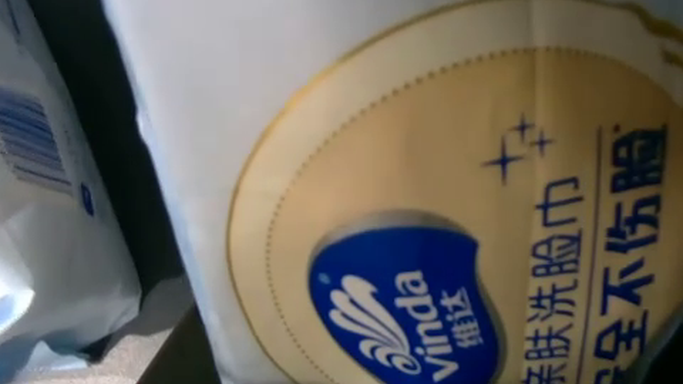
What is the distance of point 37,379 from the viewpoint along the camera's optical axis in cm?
18.3

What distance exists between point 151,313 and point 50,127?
9.4cm

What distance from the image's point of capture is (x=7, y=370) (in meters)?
0.112

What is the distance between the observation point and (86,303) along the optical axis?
12.6 cm

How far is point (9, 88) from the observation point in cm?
11.3

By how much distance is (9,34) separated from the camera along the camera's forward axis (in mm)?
124

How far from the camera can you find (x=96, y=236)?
13.0 centimetres

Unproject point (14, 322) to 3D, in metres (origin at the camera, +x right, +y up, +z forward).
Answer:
(-0.065, -0.026, 0.096)

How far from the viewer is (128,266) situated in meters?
0.163

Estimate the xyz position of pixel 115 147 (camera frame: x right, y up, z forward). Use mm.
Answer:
(-89, 18, 191)

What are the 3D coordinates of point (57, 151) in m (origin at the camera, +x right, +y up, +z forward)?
(-0.069, 0.010, 0.119)

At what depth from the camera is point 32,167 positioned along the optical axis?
107mm

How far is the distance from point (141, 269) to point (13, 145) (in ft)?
0.309

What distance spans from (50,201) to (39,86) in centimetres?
3.6

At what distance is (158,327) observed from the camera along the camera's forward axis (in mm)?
188
